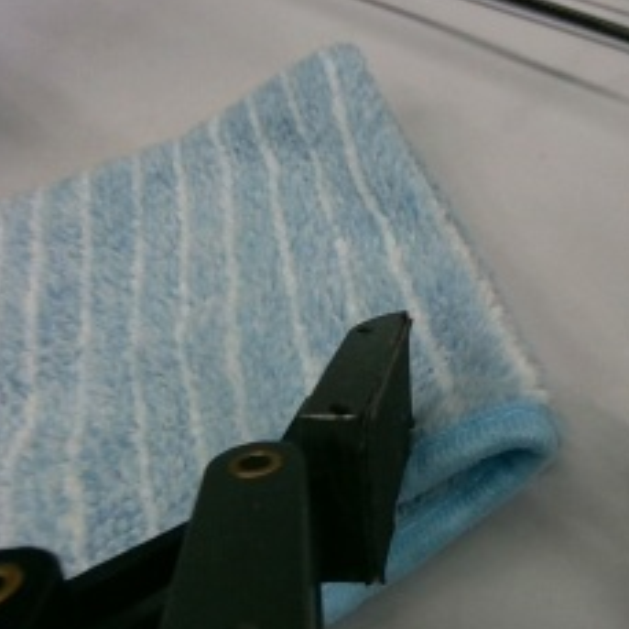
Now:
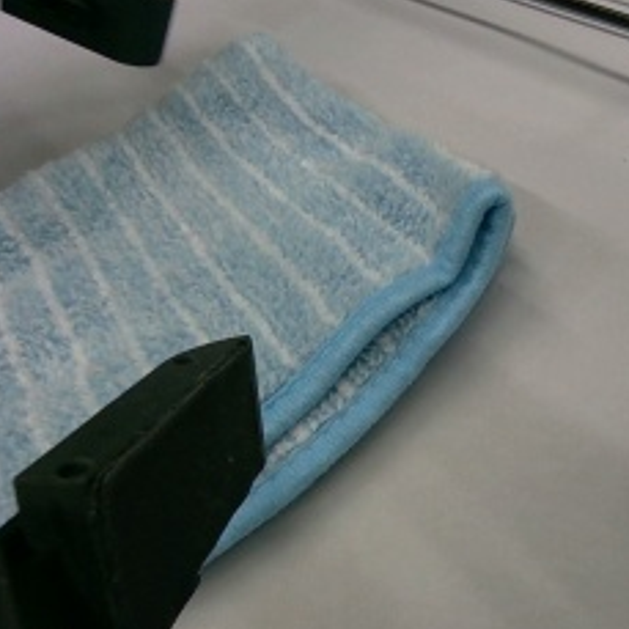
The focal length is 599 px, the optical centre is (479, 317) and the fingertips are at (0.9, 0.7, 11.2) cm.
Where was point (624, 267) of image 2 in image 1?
[544, 270]
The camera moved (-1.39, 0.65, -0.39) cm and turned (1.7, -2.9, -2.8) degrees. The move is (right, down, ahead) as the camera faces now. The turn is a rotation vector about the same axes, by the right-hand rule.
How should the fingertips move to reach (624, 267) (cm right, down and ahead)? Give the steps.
In image 1: (544, 270)
Lens distortion: small
Without the rotation = (544, 270) rotated by (-1.7, 2.9, 2.8) degrees = (577, 292)
Parallax in x = 577 - 624 = -47 px
Pixels from centre = 577 - 479 = 98 px
Depth = (focal length * move right - pixels from centre * move ahead) / parallax = (599 * (-1.39) - 98 * (-0.39)) / (-47) = (-832.61 - (-38.22)) / (-47) = -794.39 / (-47) = 16.9 cm
Right of the camera = (x - centre x) * depth / focal length = (624 - 479) * 16.9 / 599 = 4.1 cm
Down from the camera = (y - centre y) * depth / focal length = (267 - 317) * 16.9 / 599 = -1.4 cm
Offset = (right, down, depth) - fingertips = (4.1, -1.4, 16.9) - (0.9, 0.7, 11.2) = (3.2, -2.1, 5.7) cm
Between the fingers? no
